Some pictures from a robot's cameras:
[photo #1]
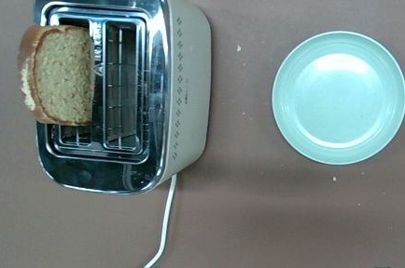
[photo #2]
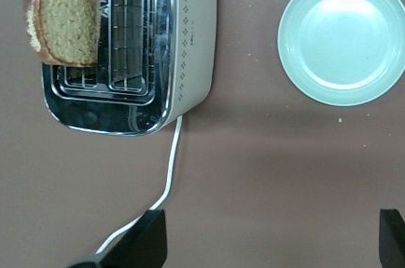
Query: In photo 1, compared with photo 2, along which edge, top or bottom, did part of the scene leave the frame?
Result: bottom
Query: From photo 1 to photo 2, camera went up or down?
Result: down
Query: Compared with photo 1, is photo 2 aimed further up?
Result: no
